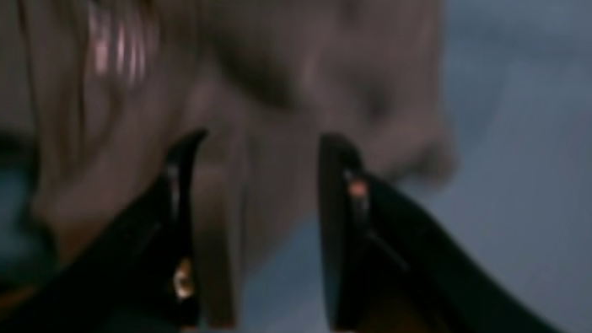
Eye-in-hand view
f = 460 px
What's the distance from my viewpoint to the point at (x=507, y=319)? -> 61 millimeters
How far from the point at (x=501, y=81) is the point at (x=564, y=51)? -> 29 millimeters
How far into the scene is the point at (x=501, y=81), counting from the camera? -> 208 millimeters
